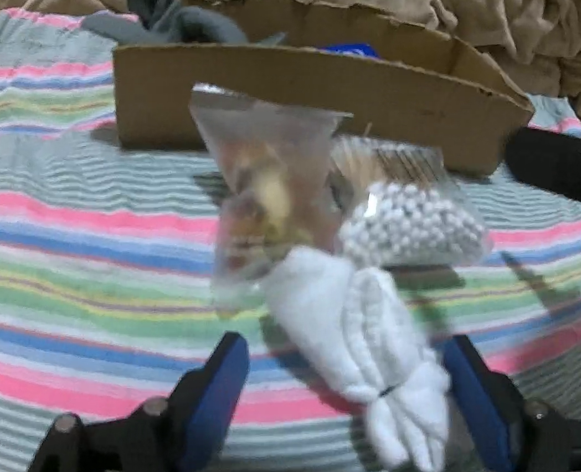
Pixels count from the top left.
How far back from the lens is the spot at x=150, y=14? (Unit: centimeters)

16.0 centimeters

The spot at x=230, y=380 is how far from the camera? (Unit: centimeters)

9.6 centimeters

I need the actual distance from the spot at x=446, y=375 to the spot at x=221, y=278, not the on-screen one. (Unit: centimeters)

9.3 centimeters

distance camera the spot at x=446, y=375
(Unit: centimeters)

9.5 centimeters

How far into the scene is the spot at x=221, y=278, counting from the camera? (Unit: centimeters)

13.8 centimeters

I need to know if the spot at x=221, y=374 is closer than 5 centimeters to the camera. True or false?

False

